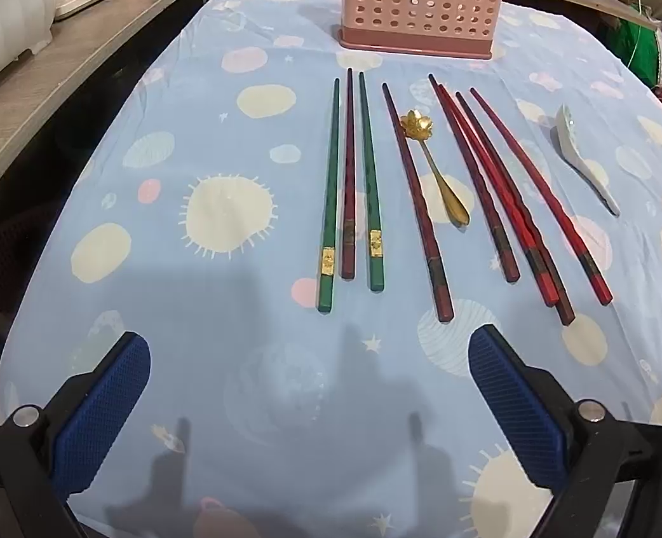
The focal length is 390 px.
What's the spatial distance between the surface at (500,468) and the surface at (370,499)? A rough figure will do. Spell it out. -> Sixty-six millimetres.
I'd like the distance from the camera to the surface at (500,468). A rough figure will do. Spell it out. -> One hundred sixty-four millimetres.
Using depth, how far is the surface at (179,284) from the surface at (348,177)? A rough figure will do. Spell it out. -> One hundred thirty-four millimetres.
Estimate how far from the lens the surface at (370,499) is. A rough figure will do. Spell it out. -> One hundred fifty-nine millimetres.
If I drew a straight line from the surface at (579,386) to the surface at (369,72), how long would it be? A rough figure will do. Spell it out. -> Three hundred twenty-eight millimetres.
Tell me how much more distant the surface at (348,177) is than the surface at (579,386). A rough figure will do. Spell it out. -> Eighty-four millimetres.
